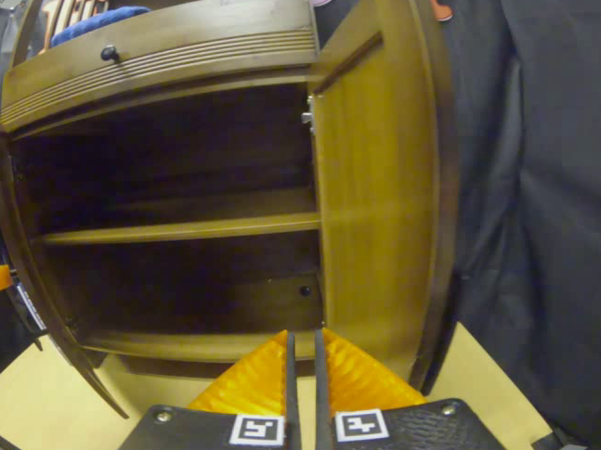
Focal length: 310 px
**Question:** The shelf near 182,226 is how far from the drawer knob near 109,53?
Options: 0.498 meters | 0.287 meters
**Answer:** 0.287 meters

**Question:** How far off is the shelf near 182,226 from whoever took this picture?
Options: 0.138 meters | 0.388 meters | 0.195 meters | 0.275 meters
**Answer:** 0.388 meters

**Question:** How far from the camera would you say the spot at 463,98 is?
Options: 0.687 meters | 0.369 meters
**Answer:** 0.687 meters

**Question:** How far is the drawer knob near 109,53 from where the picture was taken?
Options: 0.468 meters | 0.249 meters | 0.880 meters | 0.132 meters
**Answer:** 0.249 meters

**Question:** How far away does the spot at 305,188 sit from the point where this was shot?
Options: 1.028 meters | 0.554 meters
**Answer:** 0.554 meters

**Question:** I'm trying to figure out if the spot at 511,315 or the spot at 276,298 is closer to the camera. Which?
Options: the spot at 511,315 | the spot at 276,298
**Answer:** the spot at 276,298

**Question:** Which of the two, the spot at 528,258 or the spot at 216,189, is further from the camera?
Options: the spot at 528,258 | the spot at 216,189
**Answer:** the spot at 528,258

